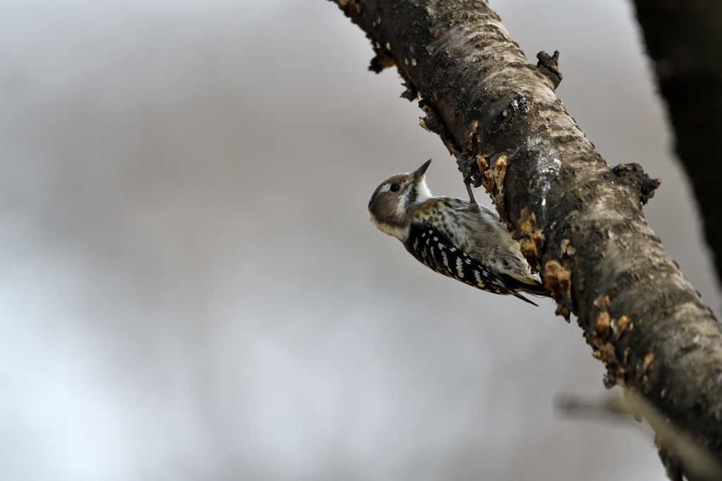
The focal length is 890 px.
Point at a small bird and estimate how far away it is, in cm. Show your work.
Pixel: (452, 235)
Opposite edges: (377, 187), (547, 294)
Size in the image = sqrt((547 - 377)^2 + (294 - 187)^2) = 201 px
Actual size ≈ 13.0 cm
Depth = focal length * actual size / size in the image = 890 * 13.0 / 201 = 57.6 cm
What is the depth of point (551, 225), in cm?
34.5
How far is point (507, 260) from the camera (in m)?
0.56
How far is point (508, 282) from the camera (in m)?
0.54
